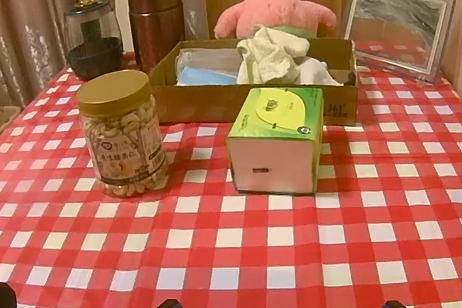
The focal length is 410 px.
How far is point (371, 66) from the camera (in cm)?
74.0
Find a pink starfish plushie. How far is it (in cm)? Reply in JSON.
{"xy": [269, 4], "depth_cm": 68.9}
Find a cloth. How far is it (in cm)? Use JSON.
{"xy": [417, 215], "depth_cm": 44.3}
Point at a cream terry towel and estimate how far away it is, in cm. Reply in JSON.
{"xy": [272, 51], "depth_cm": 58.5}
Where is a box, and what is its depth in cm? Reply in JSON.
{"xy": [275, 137], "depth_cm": 42.3}
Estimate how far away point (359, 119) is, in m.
0.603
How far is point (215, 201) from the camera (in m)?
0.473
